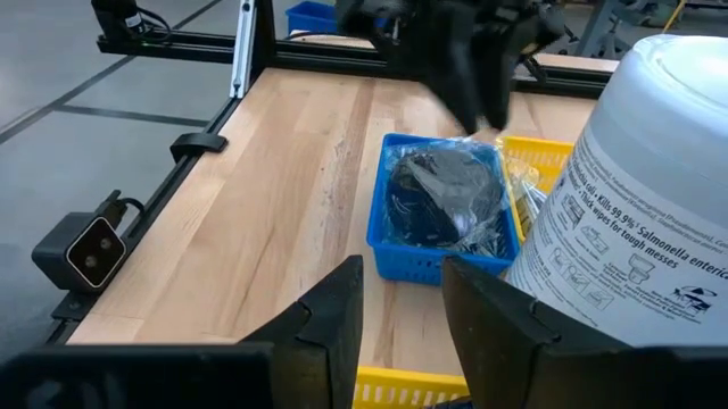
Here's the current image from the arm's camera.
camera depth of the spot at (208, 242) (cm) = 33.0
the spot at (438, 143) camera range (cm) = 36.3
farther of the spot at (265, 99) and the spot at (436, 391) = spot at (265, 99)
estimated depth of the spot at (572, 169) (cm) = 16.4
